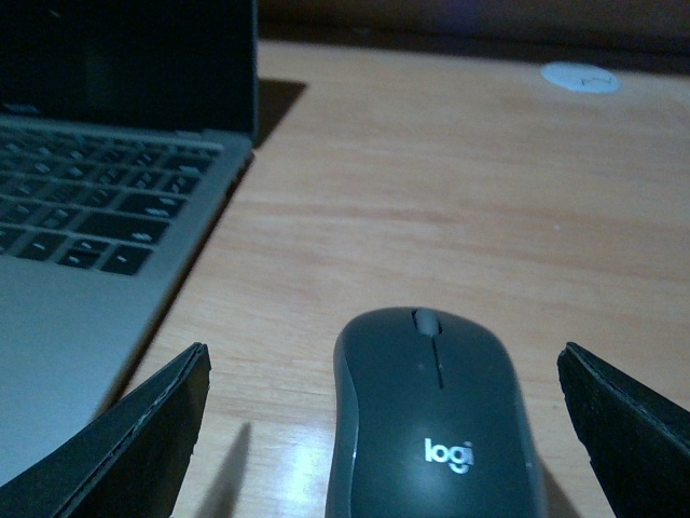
camera depth of the spot at pixel <460, 311> - 0.182 metres.
camera depth of the spot at pixel <231, 359> - 0.157 metres.
camera depth of the spot at pixel <43, 123> - 0.262 metres.
